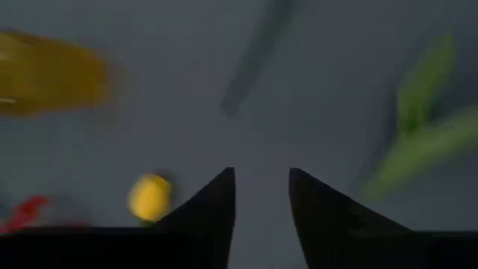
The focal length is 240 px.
how far r the fingers from the long leaf seen at (420,149)
Tell me briefly.
Answer:
approx 11.9 cm
